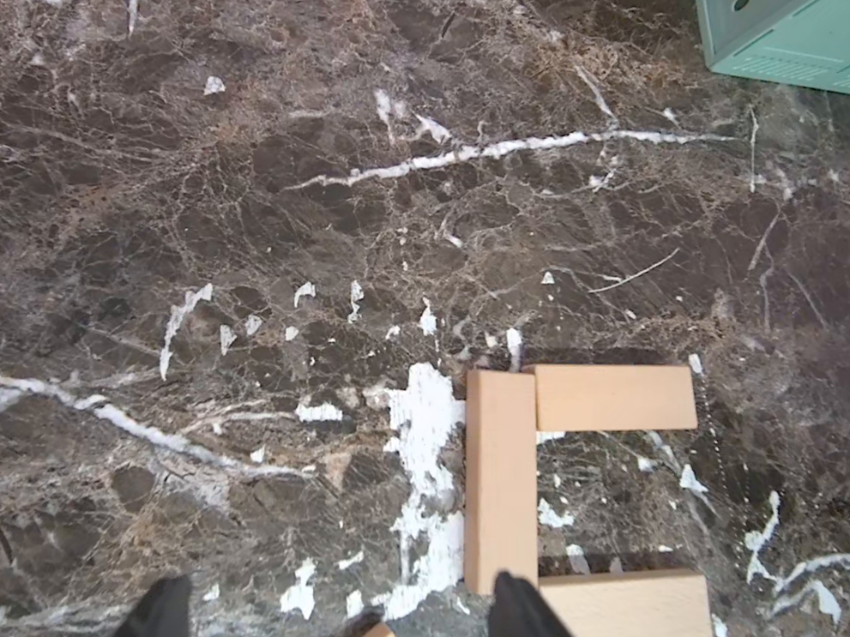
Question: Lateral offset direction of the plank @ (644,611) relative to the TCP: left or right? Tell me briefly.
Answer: My answer: right.

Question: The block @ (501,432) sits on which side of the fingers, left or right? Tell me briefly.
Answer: Going by the photo, right.

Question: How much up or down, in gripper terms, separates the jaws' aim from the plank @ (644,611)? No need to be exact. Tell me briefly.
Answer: Just 151 mm down.

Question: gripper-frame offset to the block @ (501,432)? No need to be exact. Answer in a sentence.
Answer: It's 71 mm right, 84 mm down and 140 mm forward.

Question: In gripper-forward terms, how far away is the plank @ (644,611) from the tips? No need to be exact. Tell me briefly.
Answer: 106 mm.

